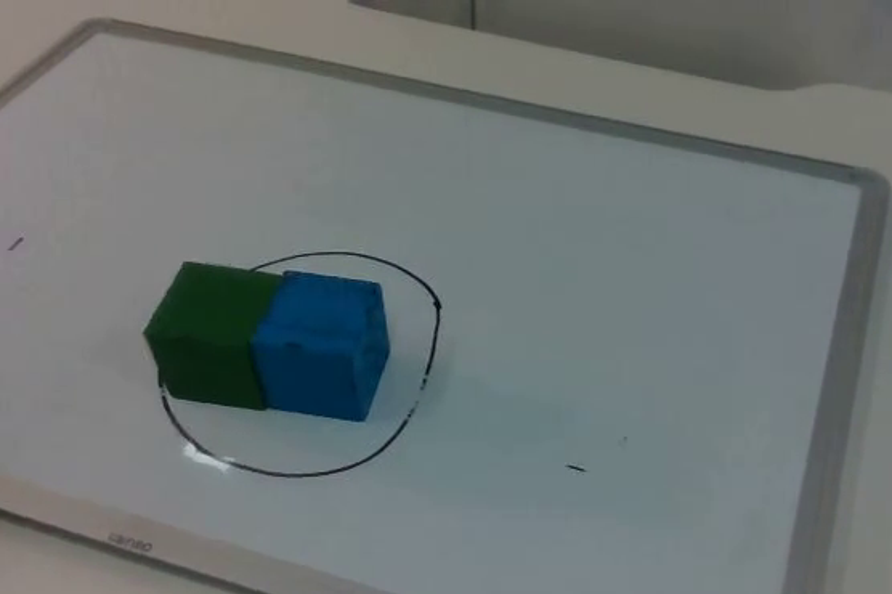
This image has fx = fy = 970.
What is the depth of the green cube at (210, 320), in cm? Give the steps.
Real span ≈ 6.6 cm
Edges: (201, 399), (217, 267)
Apparent span = √((217 − 201)² + (399 − 267)²) = 133 px
Distance = focal length × real span / apparent span = 970 × 6.6 / 133 = 48.1 cm
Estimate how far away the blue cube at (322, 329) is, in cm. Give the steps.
Real span ≈ 6.8 cm
Edges: (310, 412), (330, 276)
Apparent span = √((330 − 310)² + (412 − 276)²) = 137 px
Distance = focal length × real span / apparent span = 970 × 6.8 / 137 = 48.1 cm
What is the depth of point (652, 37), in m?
0.745
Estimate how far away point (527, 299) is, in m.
0.547
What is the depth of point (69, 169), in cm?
62.3
